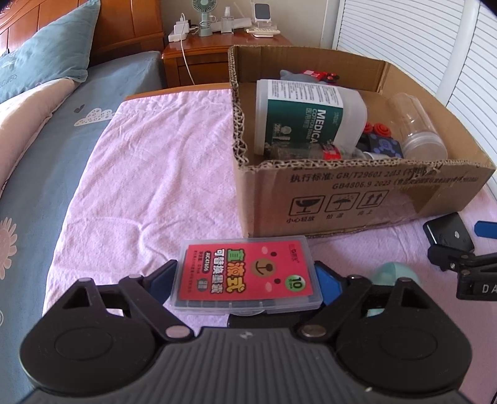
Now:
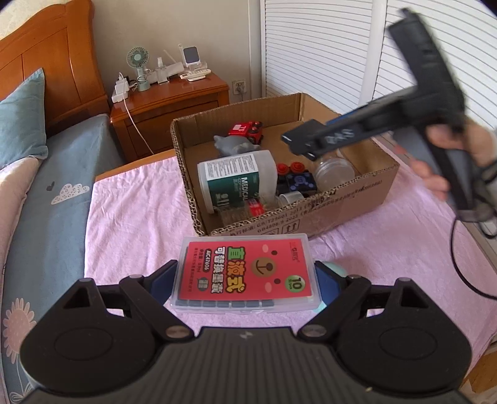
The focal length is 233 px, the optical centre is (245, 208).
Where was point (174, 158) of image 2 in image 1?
[224, 90]
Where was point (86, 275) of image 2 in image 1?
[72, 201]
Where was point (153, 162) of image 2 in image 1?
[197, 90]
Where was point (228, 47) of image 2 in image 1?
[302, 16]
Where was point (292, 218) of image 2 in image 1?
[383, 183]
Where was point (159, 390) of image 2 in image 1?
on the gripper
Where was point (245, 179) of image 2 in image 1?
[323, 113]
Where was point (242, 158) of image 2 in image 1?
[322, 88]
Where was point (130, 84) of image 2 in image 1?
[191, 27]
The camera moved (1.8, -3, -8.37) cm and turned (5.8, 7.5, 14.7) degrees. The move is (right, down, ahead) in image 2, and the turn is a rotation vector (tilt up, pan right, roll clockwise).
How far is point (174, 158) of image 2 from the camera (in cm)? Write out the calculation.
In image 1: (224, 90)
Lens distortion: too large to triangulate
Estimated depth: about 39.1 cm
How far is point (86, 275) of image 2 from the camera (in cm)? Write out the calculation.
In image 1: (72, 201)
Lens distortion: too large to triangulate
Estimated depth: about 24.7 cm
